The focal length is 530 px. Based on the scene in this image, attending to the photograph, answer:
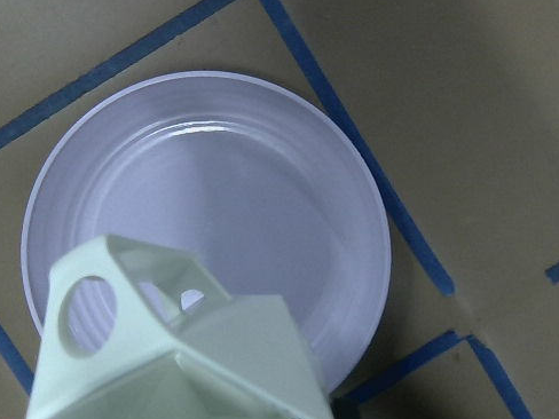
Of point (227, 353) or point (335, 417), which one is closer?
point (335, 417)

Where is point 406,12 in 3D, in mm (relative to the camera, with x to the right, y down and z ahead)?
(73, -114, 308)

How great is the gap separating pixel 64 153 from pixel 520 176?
0.259 metres

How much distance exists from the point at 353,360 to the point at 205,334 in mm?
145

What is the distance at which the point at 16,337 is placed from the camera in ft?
1.027

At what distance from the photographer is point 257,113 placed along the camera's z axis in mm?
301

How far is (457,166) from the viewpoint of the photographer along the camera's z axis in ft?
1.019

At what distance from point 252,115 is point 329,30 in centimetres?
6.7

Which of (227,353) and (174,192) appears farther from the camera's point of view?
(174,192)

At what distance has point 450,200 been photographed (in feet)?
1.021

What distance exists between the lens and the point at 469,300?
31.3 cm

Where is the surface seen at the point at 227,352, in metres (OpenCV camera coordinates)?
(-0.016, 0.044, 0.164)

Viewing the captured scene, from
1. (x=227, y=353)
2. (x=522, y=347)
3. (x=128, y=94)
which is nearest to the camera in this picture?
(x=227, y=353)

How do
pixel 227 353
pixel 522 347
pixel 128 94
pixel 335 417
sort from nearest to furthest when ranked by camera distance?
pixel 335 417, pixel 227 353, pixel 128 94, pixel 522 347

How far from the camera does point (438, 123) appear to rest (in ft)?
1.017

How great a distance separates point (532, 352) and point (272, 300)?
191mm

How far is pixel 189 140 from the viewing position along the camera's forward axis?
0.306 meters

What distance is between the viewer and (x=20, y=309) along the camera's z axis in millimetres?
312

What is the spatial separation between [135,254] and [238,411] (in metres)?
0.075

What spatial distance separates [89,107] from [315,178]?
0.444 ft

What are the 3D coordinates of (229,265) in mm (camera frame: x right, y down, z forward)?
(-29, 33, 309)

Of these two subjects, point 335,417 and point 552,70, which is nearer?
point 335,417

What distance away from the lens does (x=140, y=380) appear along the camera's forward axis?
16.2 cm
